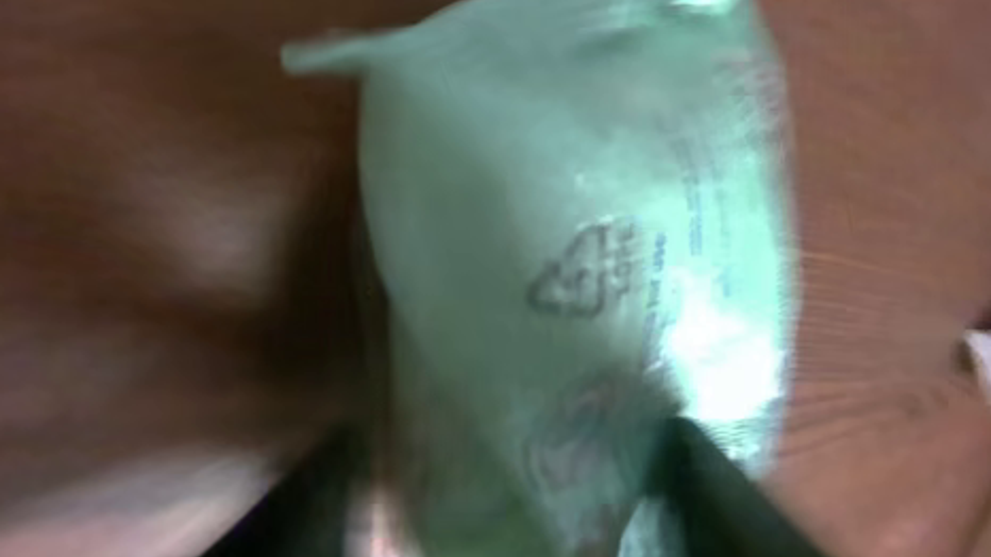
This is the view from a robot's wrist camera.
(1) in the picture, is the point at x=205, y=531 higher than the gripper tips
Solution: No.
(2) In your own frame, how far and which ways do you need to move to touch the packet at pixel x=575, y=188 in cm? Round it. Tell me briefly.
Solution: Approximately 1 centimetre right, 4 centimetres up and 0 centimetres forward.
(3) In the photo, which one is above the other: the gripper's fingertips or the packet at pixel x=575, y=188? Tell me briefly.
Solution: The packet at pixel x=575, y=188 appears above the gripper's fingertips in the photo.
